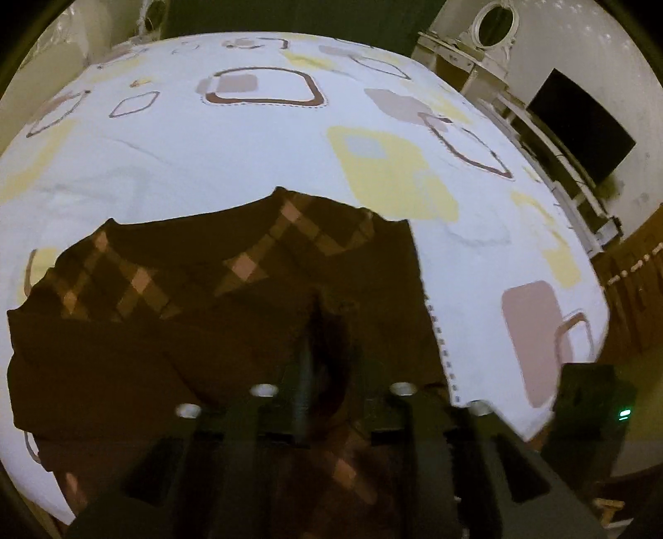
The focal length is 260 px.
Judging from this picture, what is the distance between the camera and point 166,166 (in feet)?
0.787

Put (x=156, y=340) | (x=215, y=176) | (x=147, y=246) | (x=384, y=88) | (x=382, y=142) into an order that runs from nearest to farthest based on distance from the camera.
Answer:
(x=156, y=340) < (x=147, y=246) < (x=215, y=176) < (x=382, y=142) < (x=384, y=88)

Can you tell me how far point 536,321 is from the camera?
27.2 cm

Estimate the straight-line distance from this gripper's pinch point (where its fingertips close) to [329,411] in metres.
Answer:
0.066

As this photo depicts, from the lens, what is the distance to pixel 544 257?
1.190 feet

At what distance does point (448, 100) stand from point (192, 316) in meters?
0.986

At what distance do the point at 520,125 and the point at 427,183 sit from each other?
1813mm

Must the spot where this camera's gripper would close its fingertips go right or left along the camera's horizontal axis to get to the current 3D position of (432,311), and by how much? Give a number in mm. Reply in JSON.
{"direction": "right", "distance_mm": 96}

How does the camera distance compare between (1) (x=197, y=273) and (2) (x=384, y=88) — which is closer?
(1) (x=197, y=273)

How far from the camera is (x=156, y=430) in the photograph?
12.2cm

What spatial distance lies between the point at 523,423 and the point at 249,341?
0.304 m

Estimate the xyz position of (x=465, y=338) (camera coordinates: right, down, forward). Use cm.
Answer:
(13.4, 6.3, 22.8)

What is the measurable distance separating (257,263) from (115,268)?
13.8 cm

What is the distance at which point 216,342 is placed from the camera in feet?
0.545

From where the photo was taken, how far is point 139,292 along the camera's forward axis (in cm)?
16.4

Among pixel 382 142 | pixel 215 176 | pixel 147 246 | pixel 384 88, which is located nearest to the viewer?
pixel 147 246

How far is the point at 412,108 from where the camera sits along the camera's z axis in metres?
0.498

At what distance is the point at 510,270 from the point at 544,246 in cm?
20.2

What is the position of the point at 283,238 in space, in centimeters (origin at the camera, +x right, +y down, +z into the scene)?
(-4.5, -3.4, 22.2)

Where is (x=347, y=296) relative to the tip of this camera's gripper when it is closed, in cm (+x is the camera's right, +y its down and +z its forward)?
(1.2, -1.8, 8.1)

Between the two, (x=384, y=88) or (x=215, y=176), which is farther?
(x=384, y=88)

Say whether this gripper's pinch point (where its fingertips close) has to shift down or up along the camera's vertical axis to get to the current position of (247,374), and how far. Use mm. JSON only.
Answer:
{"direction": "down", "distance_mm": 34}

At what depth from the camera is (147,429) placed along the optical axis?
0.119 meters

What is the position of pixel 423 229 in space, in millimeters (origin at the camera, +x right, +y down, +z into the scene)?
(106, -55, 284)

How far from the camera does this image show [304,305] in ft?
0.649

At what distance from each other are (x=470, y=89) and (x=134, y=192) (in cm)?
233.4

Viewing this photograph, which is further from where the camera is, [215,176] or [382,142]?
[382,142]
